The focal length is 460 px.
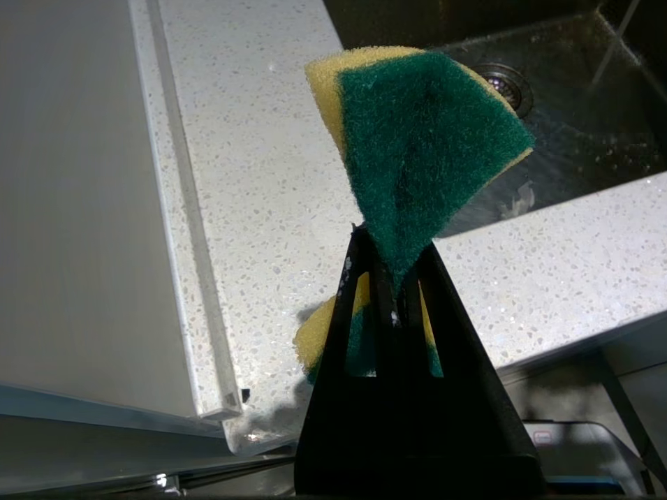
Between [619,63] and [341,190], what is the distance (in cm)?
55.1

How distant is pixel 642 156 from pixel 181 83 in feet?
1.829

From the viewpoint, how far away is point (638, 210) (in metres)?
0.316

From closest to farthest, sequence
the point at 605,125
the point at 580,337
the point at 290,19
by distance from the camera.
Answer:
1. the point at 580,337
2. the point at 290,19
3. the point at 605,125

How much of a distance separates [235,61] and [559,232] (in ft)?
0.910

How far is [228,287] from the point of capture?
0.294m

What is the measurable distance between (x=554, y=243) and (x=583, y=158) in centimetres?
33.9

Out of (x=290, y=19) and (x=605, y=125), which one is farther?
(x=605, y=125)

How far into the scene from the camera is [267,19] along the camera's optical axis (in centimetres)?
38.7

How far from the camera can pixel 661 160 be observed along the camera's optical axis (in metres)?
0.571

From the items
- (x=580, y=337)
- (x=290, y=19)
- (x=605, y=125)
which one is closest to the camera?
(x=580, y=337)

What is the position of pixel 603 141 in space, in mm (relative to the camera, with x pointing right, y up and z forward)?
(352, 142, 588)

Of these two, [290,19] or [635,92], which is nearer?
[290,19]

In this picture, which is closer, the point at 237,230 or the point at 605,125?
the point at 237,230

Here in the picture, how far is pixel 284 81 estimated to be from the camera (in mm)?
361

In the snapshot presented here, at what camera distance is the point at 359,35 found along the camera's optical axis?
0.606 m

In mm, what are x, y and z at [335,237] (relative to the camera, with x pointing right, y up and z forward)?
(1, 8, 311)

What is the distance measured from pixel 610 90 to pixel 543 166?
0.537 ft

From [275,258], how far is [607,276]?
0.717 ft

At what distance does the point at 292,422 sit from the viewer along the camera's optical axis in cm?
26.9

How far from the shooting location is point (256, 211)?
0.315 m

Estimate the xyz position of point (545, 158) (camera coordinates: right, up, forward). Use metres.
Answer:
(0.273, 0.118, 0.585)

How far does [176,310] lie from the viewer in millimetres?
269
